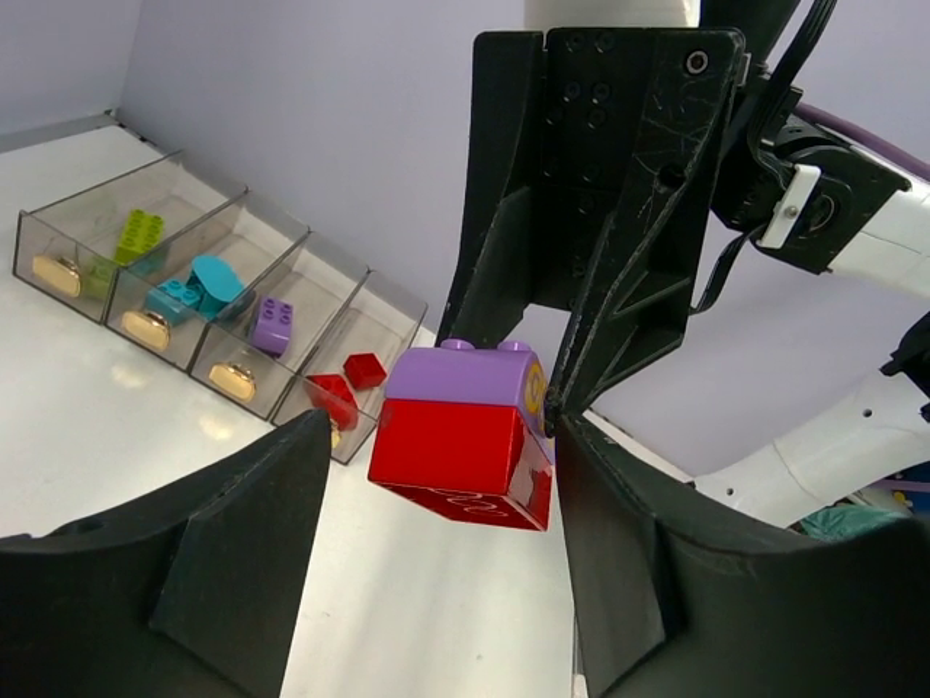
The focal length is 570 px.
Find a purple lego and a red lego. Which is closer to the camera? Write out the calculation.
Purple lego: pixel (272, 320), depth: about 52.8 cm
Red lego: pixel (496, 480), depth: about 11.6 cm
Compare the depths: 11.6 < 52.8
Closer: red lego
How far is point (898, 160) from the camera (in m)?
0.281
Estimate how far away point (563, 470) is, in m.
0.135
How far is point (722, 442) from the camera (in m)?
0.810
